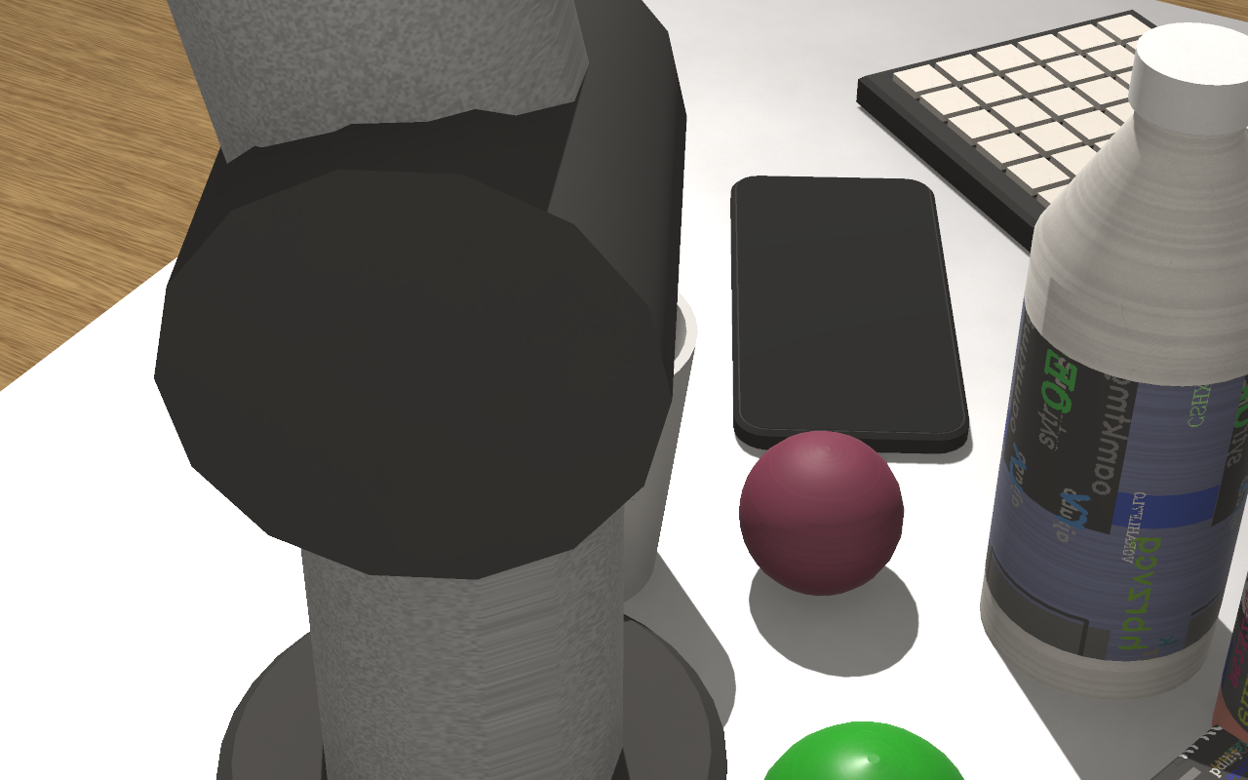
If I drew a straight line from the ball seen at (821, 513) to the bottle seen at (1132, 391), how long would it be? approx. 100 mm
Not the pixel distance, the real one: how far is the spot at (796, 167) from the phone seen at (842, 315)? approx. 107 mm
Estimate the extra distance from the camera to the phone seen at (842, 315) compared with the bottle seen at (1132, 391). approx. 189 mm
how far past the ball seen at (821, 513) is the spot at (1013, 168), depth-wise approx. 182 mm
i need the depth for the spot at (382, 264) approx. 369 mm
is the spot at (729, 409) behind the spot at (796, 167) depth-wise nope
